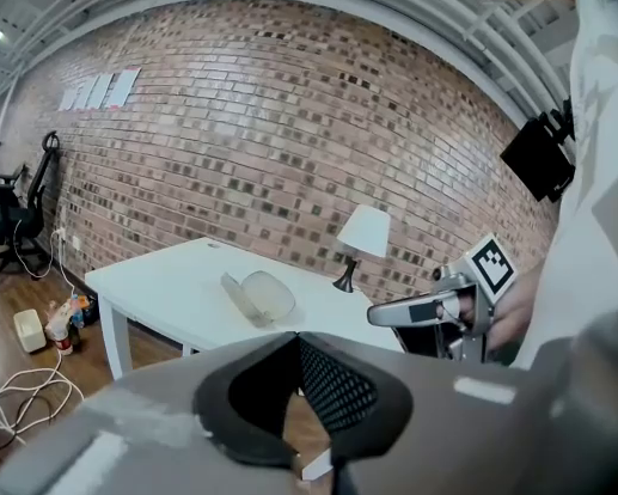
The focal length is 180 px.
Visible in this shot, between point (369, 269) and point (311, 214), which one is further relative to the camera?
point (369, 269)

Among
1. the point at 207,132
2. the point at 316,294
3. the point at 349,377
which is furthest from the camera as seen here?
the point at 207,132

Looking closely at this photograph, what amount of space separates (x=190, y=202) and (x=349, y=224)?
75.0 centimetres

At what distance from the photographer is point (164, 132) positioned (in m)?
0.658

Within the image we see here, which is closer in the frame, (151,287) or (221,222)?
(151,287)

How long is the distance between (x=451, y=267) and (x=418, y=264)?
2.688 ft

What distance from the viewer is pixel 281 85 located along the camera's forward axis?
0.689 metres

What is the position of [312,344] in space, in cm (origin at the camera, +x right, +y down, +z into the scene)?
(0.3, 5.2, 9.0)

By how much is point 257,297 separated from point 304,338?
1.213 ft

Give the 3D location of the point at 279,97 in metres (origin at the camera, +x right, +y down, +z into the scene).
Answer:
(-0.128, -0.724, 0.701)

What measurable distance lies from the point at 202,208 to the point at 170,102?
25.53 inches

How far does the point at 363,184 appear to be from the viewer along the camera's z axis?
0.823 metres

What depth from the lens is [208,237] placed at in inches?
31.12

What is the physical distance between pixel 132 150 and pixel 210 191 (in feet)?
1.941

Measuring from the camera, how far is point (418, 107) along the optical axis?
30.44 inches

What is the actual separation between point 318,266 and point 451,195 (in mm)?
859

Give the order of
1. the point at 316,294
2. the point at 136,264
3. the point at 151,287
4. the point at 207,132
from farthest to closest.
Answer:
1. the point at 207,132
2. the point at 316,294
3. the point at 136,264
4. the point at 151,287

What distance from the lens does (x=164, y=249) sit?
18.88 inches

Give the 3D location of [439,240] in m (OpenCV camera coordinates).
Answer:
(0.740, -0.030, 0.923)

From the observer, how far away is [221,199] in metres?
0.765

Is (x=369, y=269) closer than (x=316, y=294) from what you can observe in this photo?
No

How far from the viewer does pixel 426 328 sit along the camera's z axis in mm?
194

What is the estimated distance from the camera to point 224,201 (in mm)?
769
